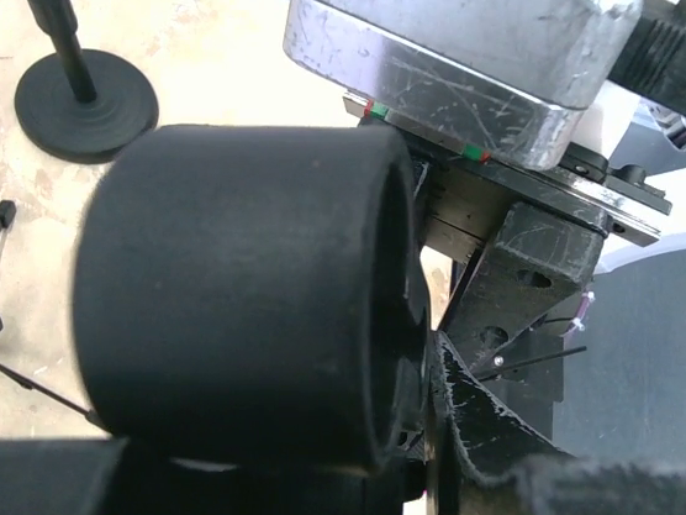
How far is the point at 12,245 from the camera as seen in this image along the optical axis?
1.500ft

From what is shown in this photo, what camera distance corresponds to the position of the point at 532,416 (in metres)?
0.492

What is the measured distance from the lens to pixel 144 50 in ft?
1.756

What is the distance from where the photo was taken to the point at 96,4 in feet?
1.772

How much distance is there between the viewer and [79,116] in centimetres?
48.4

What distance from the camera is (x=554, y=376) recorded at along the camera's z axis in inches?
20.08

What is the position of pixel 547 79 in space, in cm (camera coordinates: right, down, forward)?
(2.3, -2.0, 5.8)

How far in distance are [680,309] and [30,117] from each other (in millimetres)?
680

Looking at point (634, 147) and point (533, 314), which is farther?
point (634, 147)

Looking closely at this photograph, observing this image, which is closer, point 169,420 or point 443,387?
point 169,420

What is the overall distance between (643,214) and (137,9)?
563 mm

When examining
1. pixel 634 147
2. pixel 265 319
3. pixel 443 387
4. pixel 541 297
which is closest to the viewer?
pixel 265 319

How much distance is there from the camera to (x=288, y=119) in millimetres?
547

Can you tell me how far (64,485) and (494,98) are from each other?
0.181 feet

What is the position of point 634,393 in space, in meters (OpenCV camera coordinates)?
(0.307, 0.144, 0.521)

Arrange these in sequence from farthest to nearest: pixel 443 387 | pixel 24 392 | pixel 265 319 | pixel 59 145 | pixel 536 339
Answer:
pixel 536 339 → pixel 59 145 → pixel 24 392 → pixel 443 387 → pixel 265 319

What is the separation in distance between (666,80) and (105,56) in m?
0.539

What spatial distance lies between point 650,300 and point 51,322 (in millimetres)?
587

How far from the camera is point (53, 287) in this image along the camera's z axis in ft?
1.487

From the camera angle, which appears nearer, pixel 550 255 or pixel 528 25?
pixel 528 25

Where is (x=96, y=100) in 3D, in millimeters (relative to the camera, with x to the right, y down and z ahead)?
(-212, -137, 491)

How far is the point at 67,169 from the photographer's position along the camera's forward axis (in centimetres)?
48.5

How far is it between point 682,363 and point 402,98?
0.621 m
